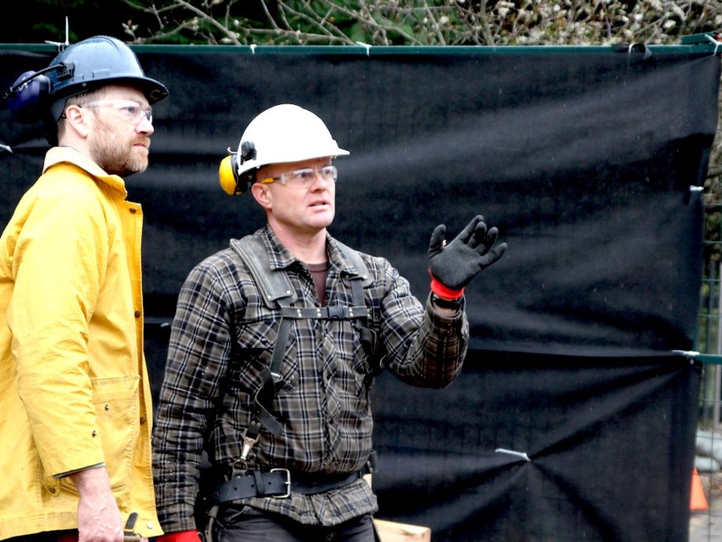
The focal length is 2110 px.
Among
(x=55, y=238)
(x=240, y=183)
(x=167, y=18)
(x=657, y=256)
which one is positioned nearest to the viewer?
(x=55, y=238)

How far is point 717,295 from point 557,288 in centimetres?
71

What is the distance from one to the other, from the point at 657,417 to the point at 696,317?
1.51 feet

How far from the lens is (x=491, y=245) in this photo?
626 centimetres

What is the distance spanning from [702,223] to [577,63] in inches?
35.2

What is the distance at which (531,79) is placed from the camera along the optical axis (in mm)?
9240

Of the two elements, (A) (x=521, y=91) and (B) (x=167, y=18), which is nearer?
(A) (x=521, y=91)

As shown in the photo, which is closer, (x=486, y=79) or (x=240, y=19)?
(x=486, y=79)

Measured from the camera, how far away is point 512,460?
30.6 feet

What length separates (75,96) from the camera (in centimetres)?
618

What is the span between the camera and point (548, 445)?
30.4 ft

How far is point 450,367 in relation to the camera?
677 cm

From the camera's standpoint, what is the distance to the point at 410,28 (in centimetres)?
1338

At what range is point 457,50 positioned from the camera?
9.32 m

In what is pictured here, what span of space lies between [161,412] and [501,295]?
2961 millimetres

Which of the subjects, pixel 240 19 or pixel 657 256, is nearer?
pixel 657 256

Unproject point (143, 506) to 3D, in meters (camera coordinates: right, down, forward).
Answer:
(-0.62, 0.67, 5.98)

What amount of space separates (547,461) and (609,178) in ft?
4.17

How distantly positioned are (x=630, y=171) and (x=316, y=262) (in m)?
2.41

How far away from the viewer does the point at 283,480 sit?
6510mm

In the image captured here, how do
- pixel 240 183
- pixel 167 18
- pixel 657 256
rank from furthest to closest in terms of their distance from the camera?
1. pixel 167 18
2. pixel 657 256
3. pixel 240 183

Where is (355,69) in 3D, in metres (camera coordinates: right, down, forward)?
(-0.02, -0.91, 9.58)

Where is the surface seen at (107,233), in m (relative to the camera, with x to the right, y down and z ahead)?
(-0.70, -0.10, 5.79)
